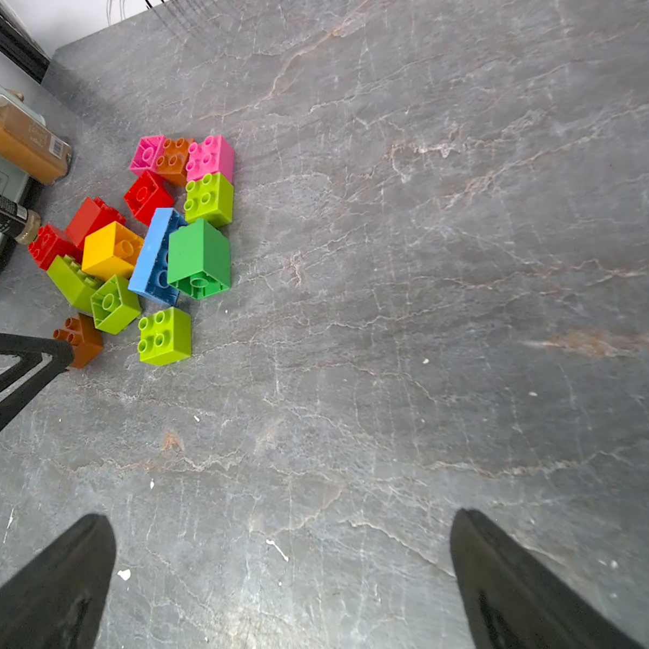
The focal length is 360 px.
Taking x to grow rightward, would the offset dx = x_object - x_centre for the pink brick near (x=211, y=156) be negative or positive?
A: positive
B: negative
B: negative
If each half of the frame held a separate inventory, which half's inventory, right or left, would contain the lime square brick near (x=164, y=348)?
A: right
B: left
B: left
